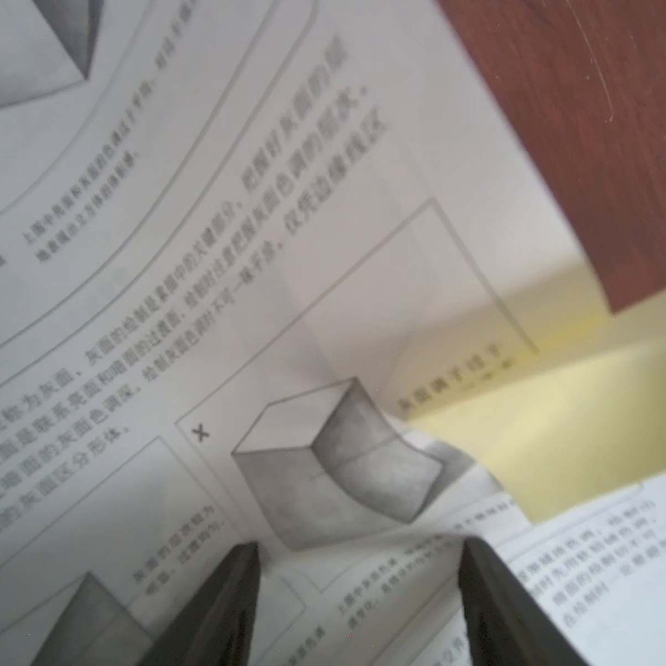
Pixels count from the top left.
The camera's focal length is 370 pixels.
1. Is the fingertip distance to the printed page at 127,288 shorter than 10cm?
yes
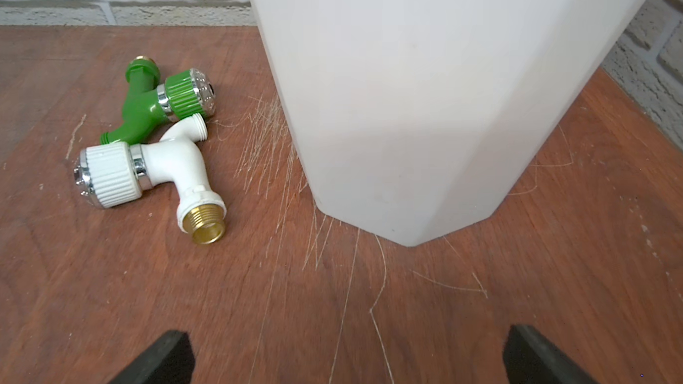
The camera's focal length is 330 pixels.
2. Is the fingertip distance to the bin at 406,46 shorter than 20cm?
yes
